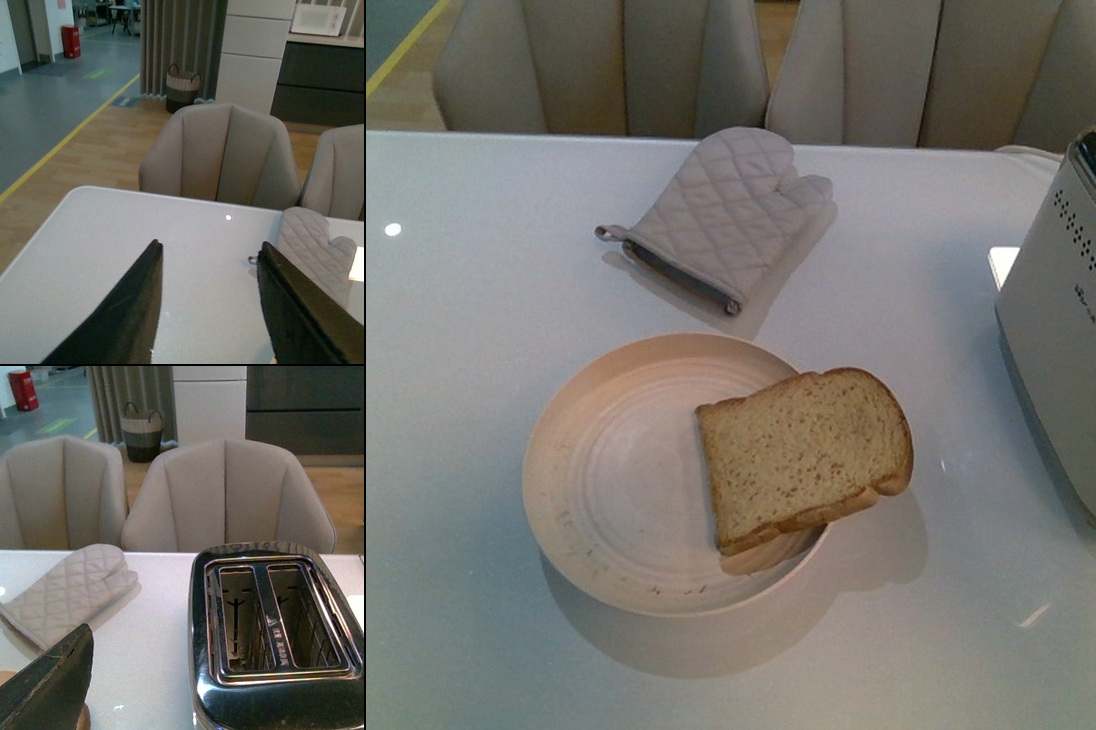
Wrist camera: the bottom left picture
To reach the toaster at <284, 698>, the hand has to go right.
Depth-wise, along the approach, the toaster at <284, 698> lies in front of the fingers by 9.9 centimeters.
